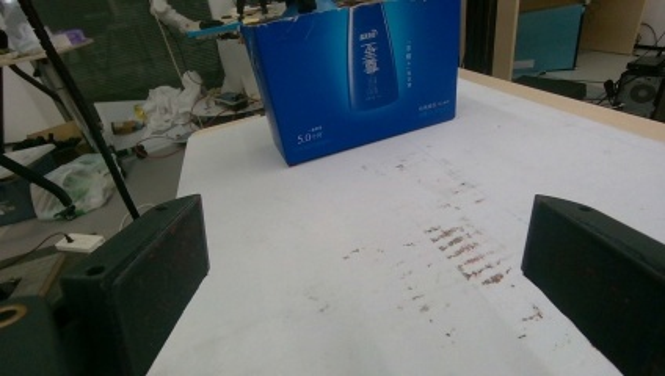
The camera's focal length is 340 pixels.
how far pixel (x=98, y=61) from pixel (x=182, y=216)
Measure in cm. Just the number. 383.5
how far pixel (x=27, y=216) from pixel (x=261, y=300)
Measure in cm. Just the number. 236.0
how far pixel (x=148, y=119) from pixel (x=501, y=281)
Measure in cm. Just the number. 313.2
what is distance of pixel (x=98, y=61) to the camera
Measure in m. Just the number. 3.078
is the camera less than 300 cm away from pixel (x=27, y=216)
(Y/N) Y
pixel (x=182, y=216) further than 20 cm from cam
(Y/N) N
